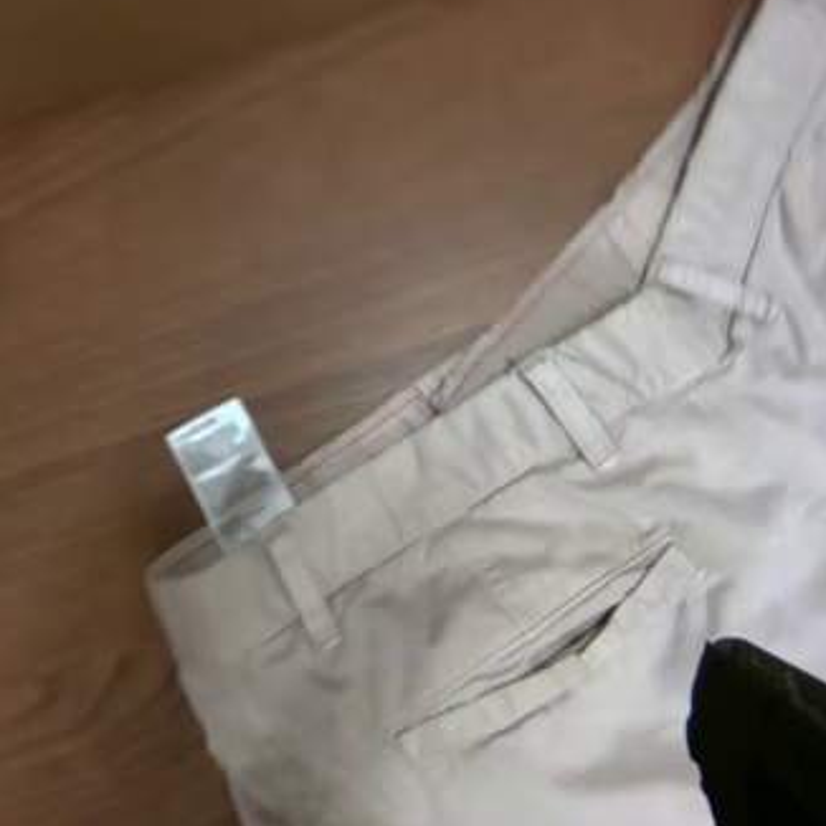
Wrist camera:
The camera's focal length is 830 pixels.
Is the back welt pocket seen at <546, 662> closer to the image's left edge than to its right edge?
no
Assuming grippers parked at each side edge of the image and the closer one picks things up, will the right gripper pick up the cloth seen at <761, 442>?
yes
Sliding the camera sideways to centre the back welt pocket, which way should it move, right or left?
right
Assuming x increases rightward, does the cloth seen at <761, 442> have a smaller x-coordinate than the image's centre pixel?
no
